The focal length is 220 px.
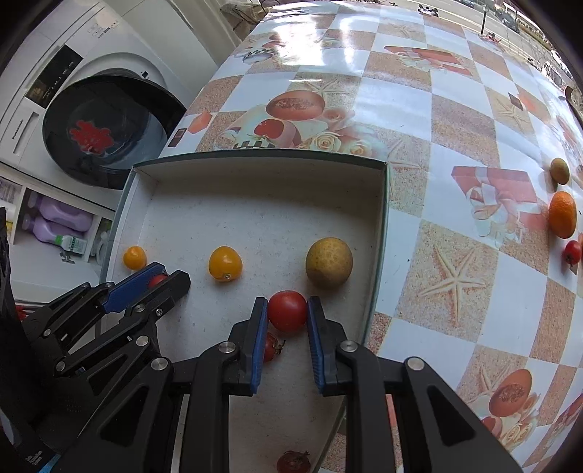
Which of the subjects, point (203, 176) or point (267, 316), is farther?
point (203, 176)

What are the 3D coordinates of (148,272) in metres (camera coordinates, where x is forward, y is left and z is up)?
(0.144, 0.102, -0.018)

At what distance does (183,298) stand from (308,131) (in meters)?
0.159

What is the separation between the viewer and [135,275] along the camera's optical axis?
0.135 metres

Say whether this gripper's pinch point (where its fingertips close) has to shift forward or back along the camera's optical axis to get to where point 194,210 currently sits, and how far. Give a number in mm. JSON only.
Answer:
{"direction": "forward", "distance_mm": 37}

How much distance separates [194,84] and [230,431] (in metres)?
1.221

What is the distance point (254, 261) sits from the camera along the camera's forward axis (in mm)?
143

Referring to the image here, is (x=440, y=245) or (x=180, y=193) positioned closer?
(x=440, y=245)

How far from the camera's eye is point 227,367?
0.069 metres

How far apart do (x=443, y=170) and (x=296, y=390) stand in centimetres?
17.7

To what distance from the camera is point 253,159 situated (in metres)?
0.131

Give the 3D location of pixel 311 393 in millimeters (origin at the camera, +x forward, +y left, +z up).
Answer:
(116, -16, -89)

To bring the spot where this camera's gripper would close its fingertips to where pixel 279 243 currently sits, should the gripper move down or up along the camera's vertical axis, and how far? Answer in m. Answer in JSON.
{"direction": "up", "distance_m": 0.040}

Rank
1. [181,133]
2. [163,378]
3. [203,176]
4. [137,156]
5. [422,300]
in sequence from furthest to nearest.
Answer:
[137,156], [181,133], [203,176], [422,300], [163,378]

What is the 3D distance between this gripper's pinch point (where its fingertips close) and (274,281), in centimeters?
2.0

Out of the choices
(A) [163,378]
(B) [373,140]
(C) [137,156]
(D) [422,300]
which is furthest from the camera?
(C) [137,156]

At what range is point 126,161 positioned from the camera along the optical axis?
57.5 centimetres

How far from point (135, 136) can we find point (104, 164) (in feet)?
0.535

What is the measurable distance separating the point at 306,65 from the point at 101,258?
0.947m

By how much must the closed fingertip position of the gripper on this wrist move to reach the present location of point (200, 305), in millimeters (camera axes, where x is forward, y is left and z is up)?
(19, 61, -4)

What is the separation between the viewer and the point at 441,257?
0.371 feet

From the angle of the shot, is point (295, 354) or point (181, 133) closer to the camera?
point (295, 354)

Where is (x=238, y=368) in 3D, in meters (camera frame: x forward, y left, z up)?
(0.069, 0.016, -0.042)

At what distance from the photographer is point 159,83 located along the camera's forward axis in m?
0.582

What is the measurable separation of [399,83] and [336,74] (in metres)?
0.061

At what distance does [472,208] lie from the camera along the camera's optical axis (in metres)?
0.110

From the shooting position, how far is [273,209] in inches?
5.78
